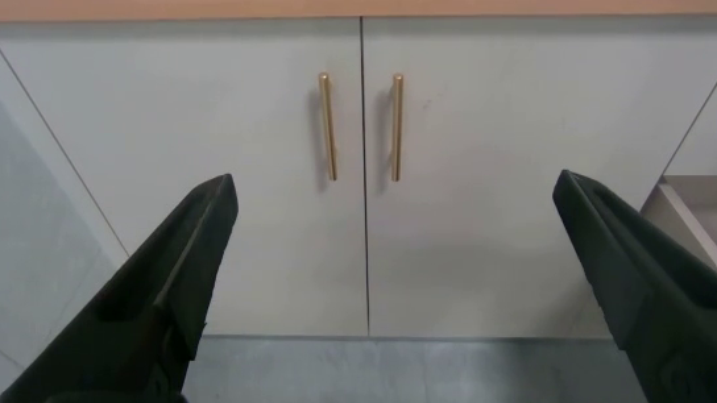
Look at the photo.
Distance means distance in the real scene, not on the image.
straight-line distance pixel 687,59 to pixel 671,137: 11.3 cm.
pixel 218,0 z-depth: 42.1 cm.
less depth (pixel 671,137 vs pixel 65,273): Pixel 671,137.
